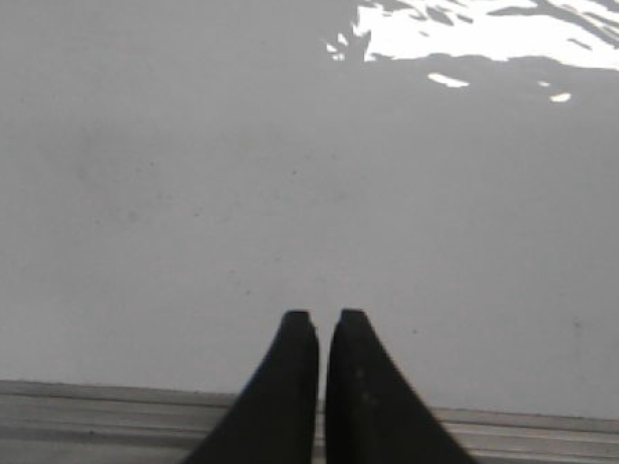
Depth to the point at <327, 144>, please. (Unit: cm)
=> 17.8 cm
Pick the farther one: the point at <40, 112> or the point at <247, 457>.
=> the point at <40, 112>
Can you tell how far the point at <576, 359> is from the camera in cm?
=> 17.0 cm
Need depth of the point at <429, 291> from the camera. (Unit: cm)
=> 17.3 cm
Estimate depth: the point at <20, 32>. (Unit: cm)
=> 18.3 cm
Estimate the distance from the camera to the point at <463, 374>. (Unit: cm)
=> 17.1 cm
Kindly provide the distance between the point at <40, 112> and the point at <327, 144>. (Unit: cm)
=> 7.6 cm
